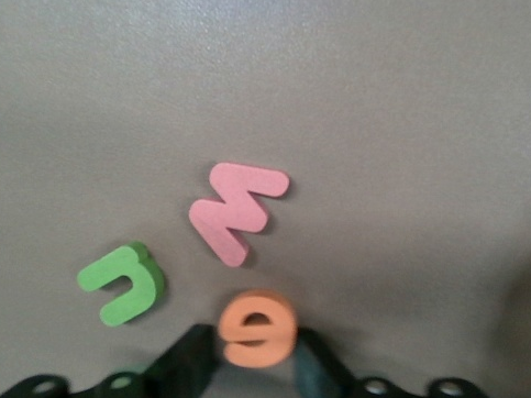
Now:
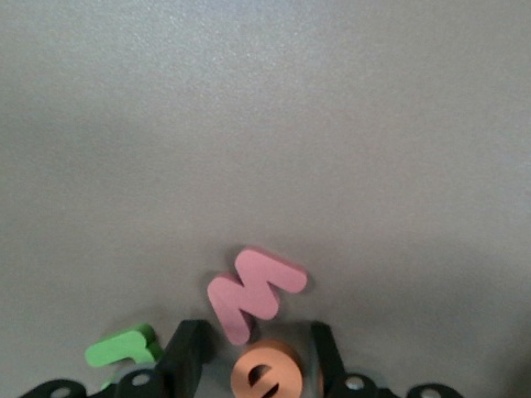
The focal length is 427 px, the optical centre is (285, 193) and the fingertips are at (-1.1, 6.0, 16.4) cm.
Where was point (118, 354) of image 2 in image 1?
[111, 274]
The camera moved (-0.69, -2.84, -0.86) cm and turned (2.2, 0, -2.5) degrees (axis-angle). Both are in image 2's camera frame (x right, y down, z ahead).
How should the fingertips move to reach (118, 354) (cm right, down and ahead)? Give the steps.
In image 1: (111, 274)
Lens distortion: small
Corrected for the turn = (111, 274) rotated by (-2.2, 0, 2.5) degrees = (106, 283)
Shift in y = 283 - 354 = -71 px
Pixels from centre = 283 - 193 = 90 px
Depth = (focal length × move down - pixels from centre × move ahead) / shift = (427 × (-2.84) - 90 × (-0.86)) / (-71) = (-1212.68 - (-77.4)) / (-71) = -1135.28 / (-71) = 16.0 cm
Right of the camera = (x - centre x) × depth / focal length = (118 - 285) × 16.0 / 427 = -6.3 cm
Down from the camera = (y - centre y) × depth / focal length = (354 - 193) × 16.0 / 427 = 6.0 cm
From the fingertips = (right, down, depth) - fingertips = (-6.3, 6.0, 16.0) - (-1.1, 6.0, 16.4) = (-5.2, 0.0, -0.4) cm
Is that point where the fingertips would close? no
